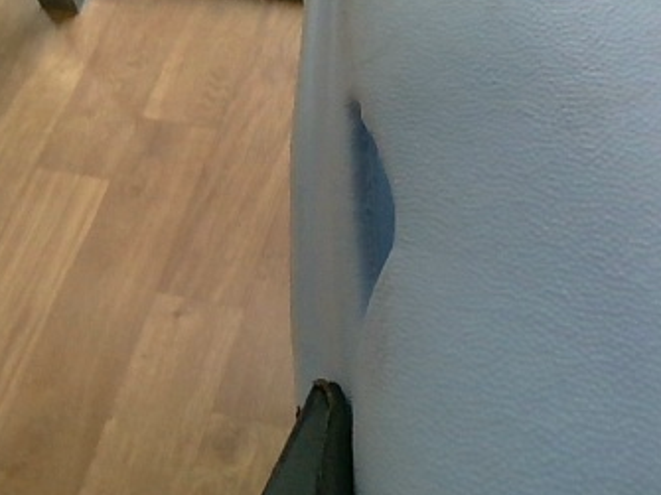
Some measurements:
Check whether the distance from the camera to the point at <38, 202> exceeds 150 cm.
nope
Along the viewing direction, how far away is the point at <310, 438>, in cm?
8.0 cm
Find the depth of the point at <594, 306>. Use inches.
2.5 in
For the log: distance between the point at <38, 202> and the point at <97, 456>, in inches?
12.9 in
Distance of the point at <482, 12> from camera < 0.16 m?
yep
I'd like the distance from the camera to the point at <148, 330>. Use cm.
83.7 cm
